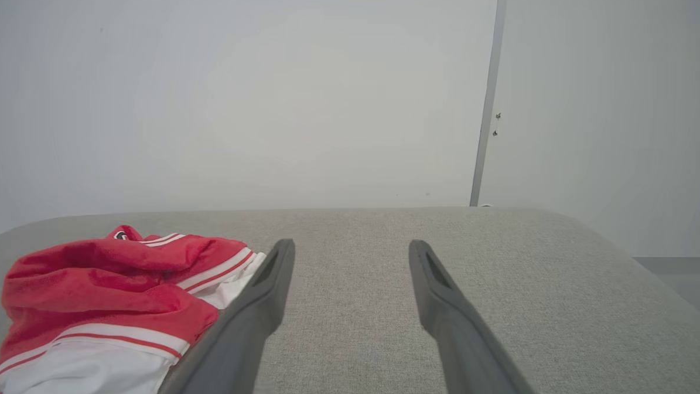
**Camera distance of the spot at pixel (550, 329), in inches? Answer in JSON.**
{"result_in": 9.9}

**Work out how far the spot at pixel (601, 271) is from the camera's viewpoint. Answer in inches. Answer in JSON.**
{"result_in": 12.9}

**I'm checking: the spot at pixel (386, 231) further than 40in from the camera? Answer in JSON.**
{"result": false}

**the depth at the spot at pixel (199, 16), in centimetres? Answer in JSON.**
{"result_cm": 53.5}

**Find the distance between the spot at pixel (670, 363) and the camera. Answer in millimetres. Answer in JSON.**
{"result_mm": 219}

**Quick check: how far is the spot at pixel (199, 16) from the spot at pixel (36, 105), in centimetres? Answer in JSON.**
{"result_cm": 46.1}

